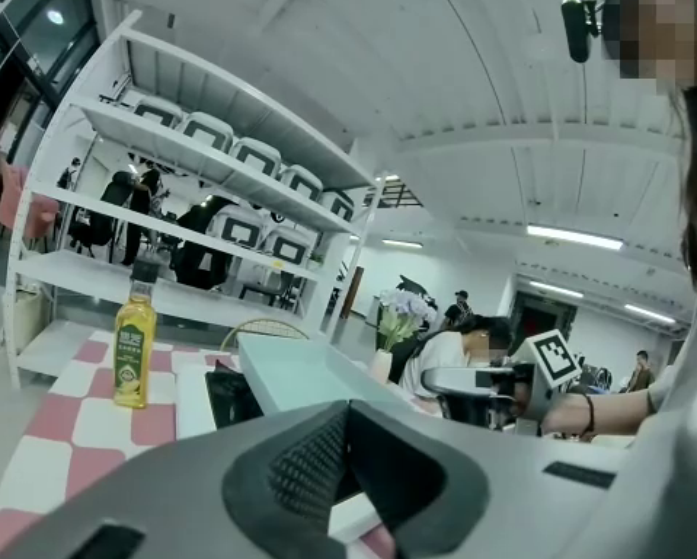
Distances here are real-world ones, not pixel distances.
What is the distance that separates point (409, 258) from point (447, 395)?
519.2 centimetres

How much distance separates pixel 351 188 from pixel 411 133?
1.168 m

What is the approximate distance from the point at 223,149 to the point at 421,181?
2.636 m

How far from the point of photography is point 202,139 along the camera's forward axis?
955 millimetres

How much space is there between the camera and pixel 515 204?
2.550 metres

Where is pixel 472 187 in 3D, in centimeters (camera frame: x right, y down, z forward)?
(167.8, -128.5, 268.4)

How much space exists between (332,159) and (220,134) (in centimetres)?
73.5

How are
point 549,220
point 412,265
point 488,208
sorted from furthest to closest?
point 412,265
point 488,208
point 549,220

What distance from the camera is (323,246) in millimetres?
2076

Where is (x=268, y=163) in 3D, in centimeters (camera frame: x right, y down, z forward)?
(-47.8, -70.2, 121.5)

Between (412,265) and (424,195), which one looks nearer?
(424,195)

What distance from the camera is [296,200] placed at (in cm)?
125.8

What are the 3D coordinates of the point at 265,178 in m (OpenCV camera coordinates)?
(-0.448, -0.555, 1.112)

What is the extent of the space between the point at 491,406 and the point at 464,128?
8.293ft

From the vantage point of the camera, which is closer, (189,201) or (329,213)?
(329,213)

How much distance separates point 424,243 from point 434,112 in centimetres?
340.8

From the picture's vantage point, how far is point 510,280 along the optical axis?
3.746 m

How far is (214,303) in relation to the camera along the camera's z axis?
1281 mm

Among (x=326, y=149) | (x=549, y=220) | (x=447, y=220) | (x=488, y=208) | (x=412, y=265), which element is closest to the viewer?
(x=326, y=149)

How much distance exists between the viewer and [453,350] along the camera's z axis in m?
0.814

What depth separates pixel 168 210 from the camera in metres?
3.658

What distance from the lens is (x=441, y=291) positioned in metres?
4.569

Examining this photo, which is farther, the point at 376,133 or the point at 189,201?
the point at 189,201
